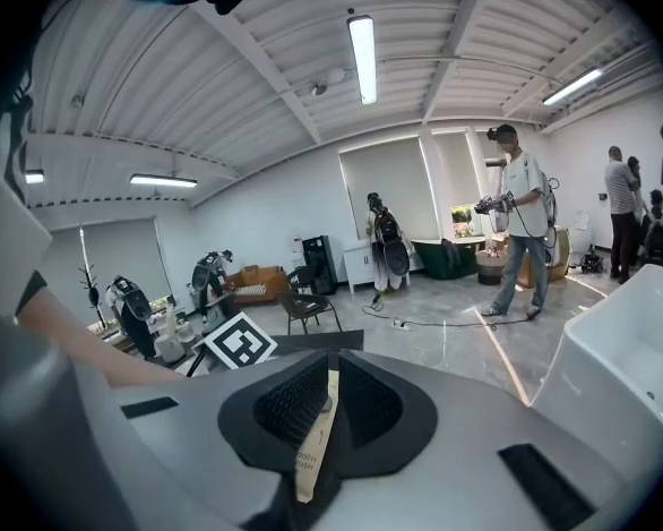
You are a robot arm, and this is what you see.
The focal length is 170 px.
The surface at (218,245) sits 3.61 meters from the camera.
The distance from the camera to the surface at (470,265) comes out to 2.16 meters.
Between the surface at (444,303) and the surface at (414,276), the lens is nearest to the surface at (444,303).
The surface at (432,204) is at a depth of 2.70 meters.
